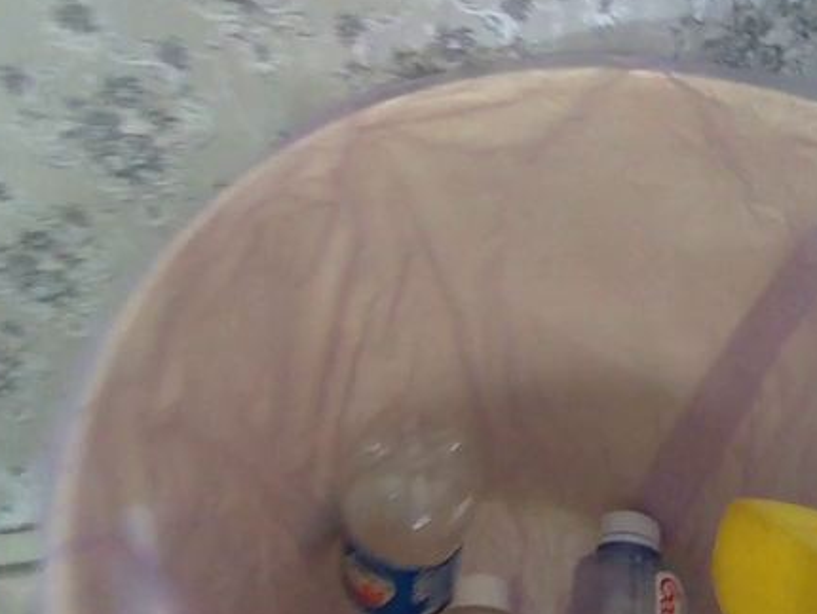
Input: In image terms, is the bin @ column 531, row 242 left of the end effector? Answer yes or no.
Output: No
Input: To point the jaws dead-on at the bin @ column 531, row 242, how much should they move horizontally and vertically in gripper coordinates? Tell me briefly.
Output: Go 3.0 inches to the right and 1.9 inches down.
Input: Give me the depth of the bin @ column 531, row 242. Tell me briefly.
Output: 11.8 inches or so.
